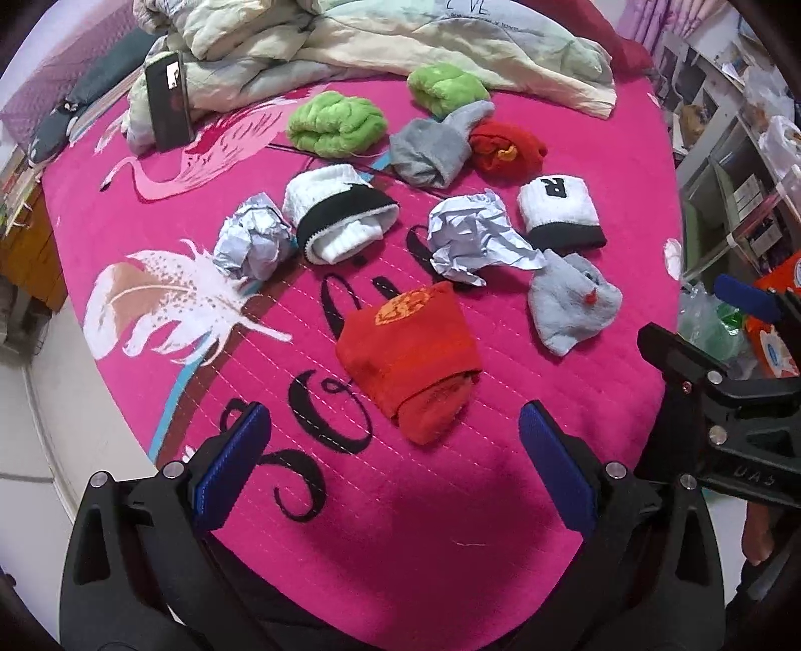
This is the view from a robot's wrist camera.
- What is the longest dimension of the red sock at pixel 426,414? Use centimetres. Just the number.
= 4.1
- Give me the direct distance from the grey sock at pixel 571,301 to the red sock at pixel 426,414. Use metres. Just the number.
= 0.109
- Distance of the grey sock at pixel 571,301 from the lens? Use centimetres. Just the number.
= 16.3
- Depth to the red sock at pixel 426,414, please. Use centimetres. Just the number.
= 14.7
